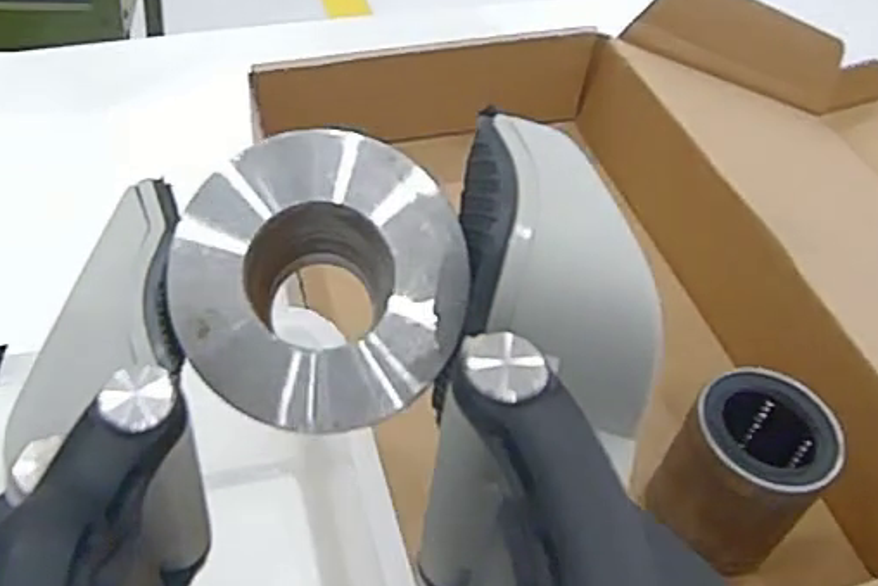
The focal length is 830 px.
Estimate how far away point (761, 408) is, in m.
0.313
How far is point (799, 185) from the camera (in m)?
0.437
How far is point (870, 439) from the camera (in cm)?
32.3
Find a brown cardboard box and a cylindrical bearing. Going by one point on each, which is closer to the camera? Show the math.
Brown cardboard box: at (788, 133), depth ≈ 50.3 cm
Cylindrical bearing: at (220, 279), depth ≈ 10.5 cm
Comparison: 10.5 < 50.3
Closer to the camera: cylindrical bearing
